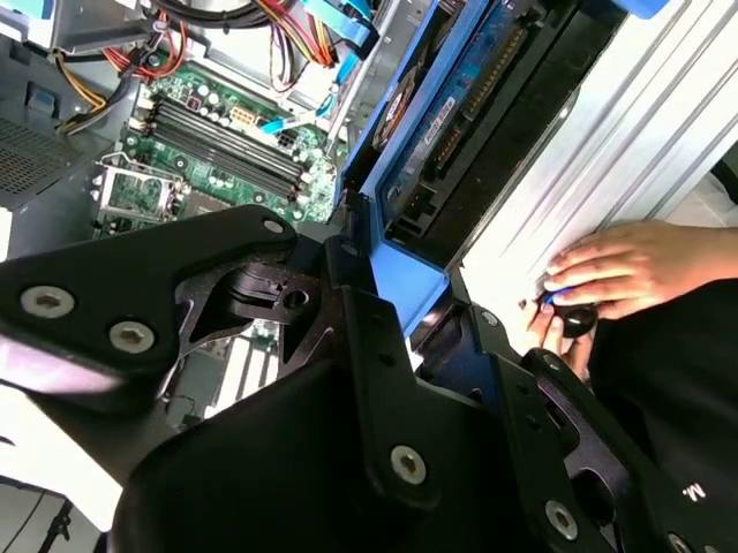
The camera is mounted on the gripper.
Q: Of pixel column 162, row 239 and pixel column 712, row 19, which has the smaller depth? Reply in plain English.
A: When pixel column 162, row 239 and pixel column 712, row 19 are compared by distance to the camera, the closer is pixel column 162, row 239.
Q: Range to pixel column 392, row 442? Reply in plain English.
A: The distance between the lens and pixel column 392, row 442 is 0.067 m.
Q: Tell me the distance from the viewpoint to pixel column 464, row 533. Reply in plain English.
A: Pixel column 464, row 533 lies at roughly 0.065 m from the camera.
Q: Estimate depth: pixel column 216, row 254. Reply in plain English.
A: Seen from the camera, pixel column 216, row 254 lies at a depth of 0.090 m.
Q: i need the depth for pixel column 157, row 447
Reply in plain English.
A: The range from the camera to pixel column 157, row 447 is 0.061 m.
